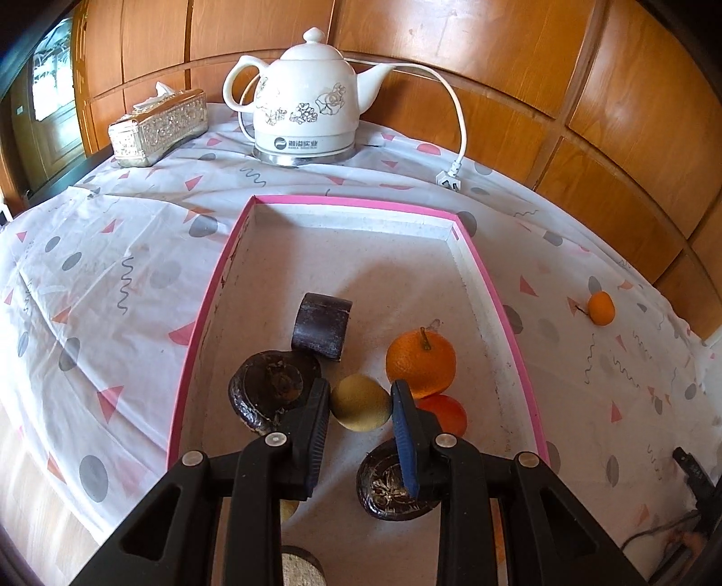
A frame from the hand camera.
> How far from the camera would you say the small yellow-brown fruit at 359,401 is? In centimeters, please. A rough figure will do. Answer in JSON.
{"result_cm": 11}
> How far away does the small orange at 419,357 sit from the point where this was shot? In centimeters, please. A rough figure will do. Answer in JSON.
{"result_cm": 13}
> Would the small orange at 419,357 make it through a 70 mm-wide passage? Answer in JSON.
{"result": true}
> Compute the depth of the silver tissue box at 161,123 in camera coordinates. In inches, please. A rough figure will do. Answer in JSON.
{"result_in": 11}
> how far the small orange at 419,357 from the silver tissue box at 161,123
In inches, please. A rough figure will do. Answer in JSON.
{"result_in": 20}
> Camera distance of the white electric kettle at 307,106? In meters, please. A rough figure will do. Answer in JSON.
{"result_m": 0.25}
